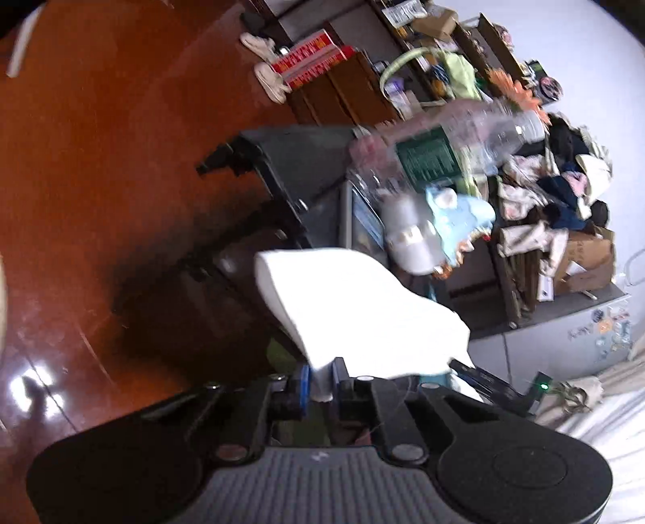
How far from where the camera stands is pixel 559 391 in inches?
44.78

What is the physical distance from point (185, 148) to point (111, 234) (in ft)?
1.26

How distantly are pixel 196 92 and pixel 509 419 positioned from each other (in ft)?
3.90

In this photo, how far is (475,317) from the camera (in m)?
1.52

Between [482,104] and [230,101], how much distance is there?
1059 millimetres

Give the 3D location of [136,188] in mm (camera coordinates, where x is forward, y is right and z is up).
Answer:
(613, -459, 263)

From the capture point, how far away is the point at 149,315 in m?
0.59

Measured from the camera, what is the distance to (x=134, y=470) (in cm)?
4.5

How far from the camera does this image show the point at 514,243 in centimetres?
104.5

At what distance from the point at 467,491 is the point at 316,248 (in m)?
0.19

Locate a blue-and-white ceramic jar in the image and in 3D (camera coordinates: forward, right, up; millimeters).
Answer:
[440, 229], at (301, 129, 68)

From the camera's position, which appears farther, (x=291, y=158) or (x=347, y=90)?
(x=347, y=90)

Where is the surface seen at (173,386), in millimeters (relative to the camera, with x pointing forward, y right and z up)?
(599, -335, -212)

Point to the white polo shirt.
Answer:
(355, 315)

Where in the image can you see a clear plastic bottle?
[447, 141]

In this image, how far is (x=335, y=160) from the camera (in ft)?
0.97

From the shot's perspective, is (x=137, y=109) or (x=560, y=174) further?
(x=560, y=174)

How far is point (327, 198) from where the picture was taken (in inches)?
10.00

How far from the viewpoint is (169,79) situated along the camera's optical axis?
73.0 centimetres

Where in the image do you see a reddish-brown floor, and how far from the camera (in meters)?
(100, 181), 0.526 meters

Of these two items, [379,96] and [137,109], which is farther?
[379,96]
